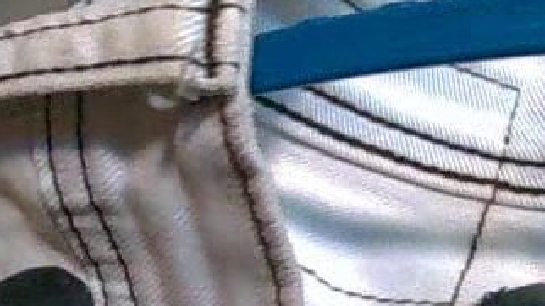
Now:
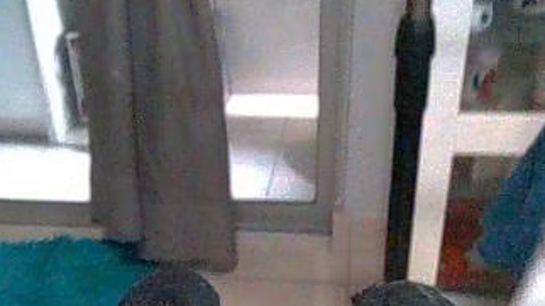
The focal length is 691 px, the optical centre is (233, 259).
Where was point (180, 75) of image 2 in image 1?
out of view
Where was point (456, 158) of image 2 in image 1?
hidden
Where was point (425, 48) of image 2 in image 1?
hidden
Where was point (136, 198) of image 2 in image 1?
out of view
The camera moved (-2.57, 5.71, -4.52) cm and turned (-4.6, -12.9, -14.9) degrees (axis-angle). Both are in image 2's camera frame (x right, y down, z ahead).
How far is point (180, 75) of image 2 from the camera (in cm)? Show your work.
Match in image 1: out of view, so can't triangulate
Depth by eye ≈ 117.7 cm
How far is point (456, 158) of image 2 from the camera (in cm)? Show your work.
Match in image 1: hidden, so can't triangulate
Depth by eye ≈ 101.7 cm
